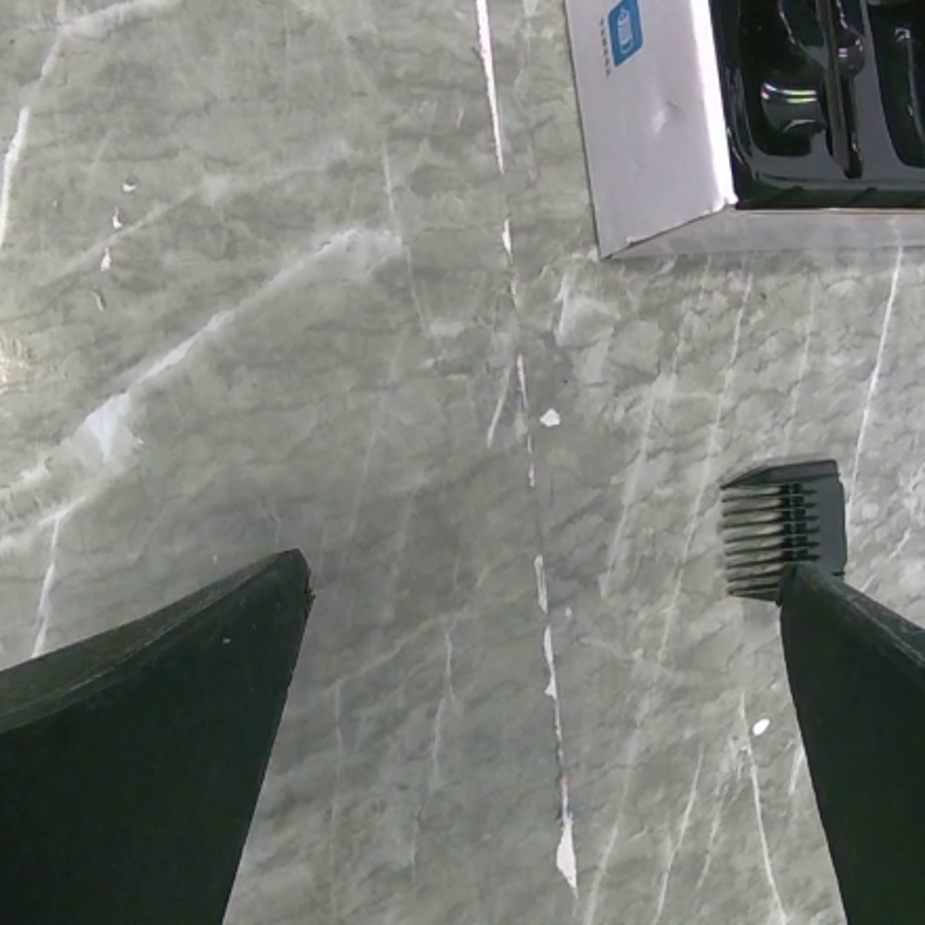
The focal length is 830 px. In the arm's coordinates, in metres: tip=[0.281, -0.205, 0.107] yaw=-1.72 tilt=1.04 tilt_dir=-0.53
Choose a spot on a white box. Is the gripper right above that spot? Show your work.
White box: at (652, 116)
Going straight down, the gripper lands at: (372, 554)
Gap right in the picture ≈ 0.061 m
Gap up in the picture ≈ 0.123 m
Picture right, in the arm's axes = (cos(yaw), sin(yaw)) = (cos(-1.72), sin(-1.72)) = (-0.149, -0.989)
Picture up, in the arm's axes = (-sin(yaw), cos(yaw)) = (0.989, -0.149)
Move = gap right × picture right + gap up × picture up = 0.061 × (-0.149, -0.989) + 0.123 × (0.989, -0.149) = (0.113, -0.079) m
Goal = tip + move = (0.281, -0.205) + (0.113, -0.079) = (0.394, -0.284) m
Distance to move = √(0.113² + (-0.079)²) = 0.138 m
Lined up (within 0.02 m)? 0.138 ≥ 0.02, so no
